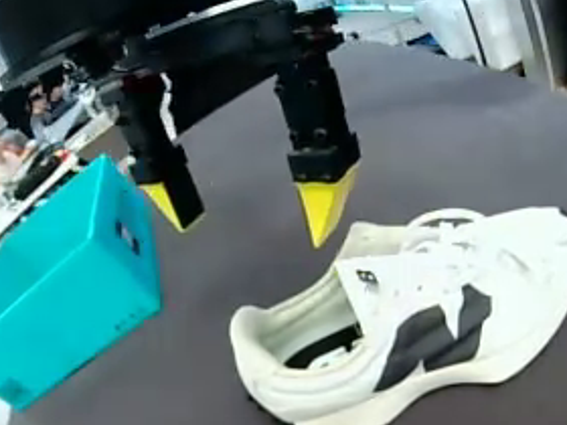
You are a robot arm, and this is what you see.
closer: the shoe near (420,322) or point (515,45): the shoe near (420,322)
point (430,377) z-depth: 0.27 m
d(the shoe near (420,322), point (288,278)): 0.23 m
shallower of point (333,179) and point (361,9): point (333,179)
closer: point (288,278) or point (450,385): point (450,385)
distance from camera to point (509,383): 0.27 m
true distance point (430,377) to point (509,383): 0.07 m
